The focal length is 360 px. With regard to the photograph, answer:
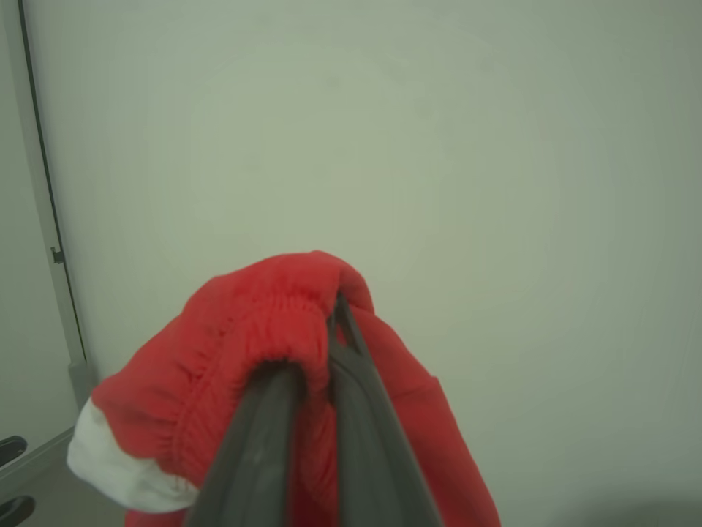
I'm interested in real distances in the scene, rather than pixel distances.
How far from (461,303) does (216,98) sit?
469 mm

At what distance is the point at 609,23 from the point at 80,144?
33.42 inches

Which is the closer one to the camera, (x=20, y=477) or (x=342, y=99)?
(x=342, y=99)

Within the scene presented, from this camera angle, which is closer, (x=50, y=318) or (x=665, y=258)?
(x=665, y=258)

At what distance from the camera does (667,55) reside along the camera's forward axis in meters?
0.35

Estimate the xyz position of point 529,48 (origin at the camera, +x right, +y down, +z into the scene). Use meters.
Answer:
(0.185, -0.222, 0.390)

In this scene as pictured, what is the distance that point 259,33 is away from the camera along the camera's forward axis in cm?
50.0

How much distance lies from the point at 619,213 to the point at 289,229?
409 millimetres

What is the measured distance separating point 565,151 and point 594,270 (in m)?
0.13

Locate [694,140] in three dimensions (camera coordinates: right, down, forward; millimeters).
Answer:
(329, -118, 352)

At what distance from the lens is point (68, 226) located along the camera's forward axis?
2.458 ft

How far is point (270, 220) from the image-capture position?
21.98 inches

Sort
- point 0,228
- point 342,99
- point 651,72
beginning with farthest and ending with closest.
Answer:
point 0,228 → point 342,99 → point 651,72

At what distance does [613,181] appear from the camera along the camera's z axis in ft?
1.26

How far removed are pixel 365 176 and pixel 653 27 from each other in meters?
0.32

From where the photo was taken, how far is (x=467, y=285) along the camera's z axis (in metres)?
0.46

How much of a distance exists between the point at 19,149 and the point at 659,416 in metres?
1.12

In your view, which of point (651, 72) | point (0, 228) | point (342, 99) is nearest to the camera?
point (651, 72)

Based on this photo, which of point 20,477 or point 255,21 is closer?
point 255,21

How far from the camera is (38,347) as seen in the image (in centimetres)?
69.8

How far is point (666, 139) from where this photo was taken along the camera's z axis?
0.36m

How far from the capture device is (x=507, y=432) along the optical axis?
0.48m

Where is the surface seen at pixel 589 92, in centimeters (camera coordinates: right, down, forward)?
(24.0, -17.2, 37.8)
